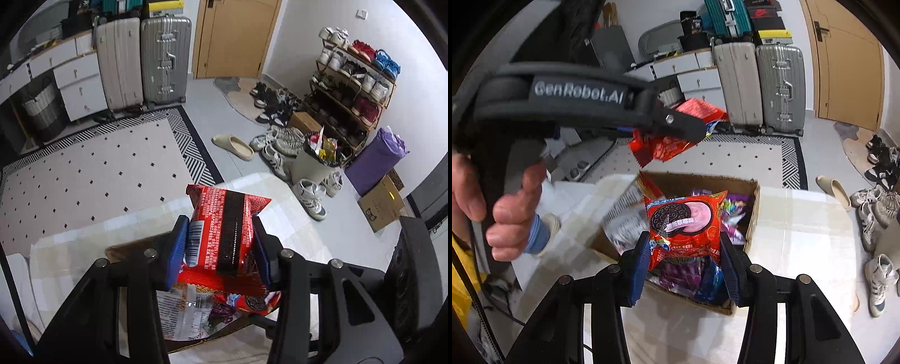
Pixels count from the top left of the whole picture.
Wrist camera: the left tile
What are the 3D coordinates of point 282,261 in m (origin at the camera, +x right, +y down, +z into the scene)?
(0.028, 0.039, 0.071)

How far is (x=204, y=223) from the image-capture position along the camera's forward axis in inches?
4.16

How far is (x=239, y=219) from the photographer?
0.108 meters

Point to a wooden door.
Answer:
(235,37)

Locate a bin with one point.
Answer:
(314, 162)

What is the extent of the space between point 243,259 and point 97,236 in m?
0.414

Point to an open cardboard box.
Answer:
[125, 249]

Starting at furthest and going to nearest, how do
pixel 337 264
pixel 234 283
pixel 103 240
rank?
1. pixel 103 240
2. pixel 234 283
3. pixel 337 264

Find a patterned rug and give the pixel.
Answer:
[92, 168]

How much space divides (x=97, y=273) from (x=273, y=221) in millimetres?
440

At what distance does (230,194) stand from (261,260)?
0.053 m

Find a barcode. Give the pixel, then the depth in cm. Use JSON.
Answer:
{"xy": [194, 243], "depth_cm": 9.9}

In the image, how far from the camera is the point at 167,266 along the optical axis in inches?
2.67

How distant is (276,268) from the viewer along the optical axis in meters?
0.070

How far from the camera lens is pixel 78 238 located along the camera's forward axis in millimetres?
314

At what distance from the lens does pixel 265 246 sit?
0.085 m

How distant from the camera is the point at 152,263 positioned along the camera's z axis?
6.9 cm

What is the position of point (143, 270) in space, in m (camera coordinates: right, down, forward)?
(-0.034, 0.041, 0.062)

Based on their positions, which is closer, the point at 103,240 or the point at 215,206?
the point at 215,206

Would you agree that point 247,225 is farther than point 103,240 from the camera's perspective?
No

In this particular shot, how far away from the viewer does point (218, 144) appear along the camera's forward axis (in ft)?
4.544

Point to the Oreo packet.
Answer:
(255, 302)

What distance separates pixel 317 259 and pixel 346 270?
441 millimetres
